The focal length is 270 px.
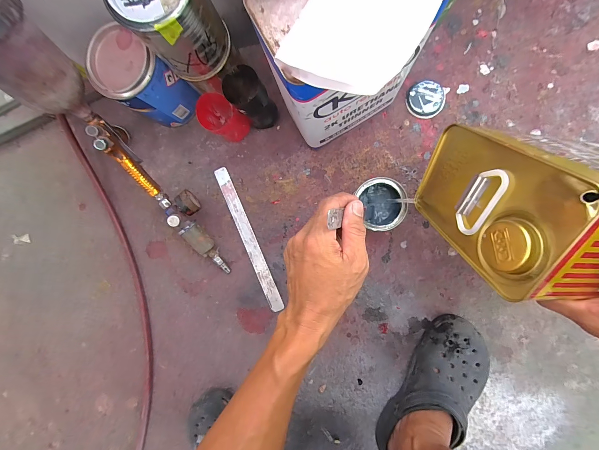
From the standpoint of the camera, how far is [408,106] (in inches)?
18.31

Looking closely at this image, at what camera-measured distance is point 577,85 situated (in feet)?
1.434

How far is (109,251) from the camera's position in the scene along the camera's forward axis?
21.34 inches

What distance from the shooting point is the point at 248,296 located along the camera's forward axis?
0.508 m

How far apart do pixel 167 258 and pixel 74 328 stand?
0.272 meters

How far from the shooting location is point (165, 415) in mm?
546

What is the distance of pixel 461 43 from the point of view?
0.456 m

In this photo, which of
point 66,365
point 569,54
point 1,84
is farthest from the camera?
point 66,365

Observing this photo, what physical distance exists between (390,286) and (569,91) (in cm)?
43.0

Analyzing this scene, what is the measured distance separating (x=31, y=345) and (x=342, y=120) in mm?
792

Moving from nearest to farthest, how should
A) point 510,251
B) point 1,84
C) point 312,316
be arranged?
point 510,251, point 312,316, point 1,84

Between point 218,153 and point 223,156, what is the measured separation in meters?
0.011

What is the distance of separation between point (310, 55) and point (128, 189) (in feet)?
1.528

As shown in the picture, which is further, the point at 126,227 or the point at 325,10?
the point at 126,227

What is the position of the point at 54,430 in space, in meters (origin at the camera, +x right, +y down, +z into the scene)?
(-0.535, 0.448, 0.589)

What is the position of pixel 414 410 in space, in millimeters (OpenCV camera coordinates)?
(174, 280, 407)

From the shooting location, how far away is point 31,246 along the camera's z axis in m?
0.571

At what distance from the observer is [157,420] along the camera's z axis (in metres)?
0.548

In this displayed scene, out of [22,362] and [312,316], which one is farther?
[22,362]

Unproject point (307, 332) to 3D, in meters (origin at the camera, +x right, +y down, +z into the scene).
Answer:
(0.008, 0.103, 0.258)

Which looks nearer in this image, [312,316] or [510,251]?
[510,251]

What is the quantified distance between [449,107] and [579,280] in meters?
0.341

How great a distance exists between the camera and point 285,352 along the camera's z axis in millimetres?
253
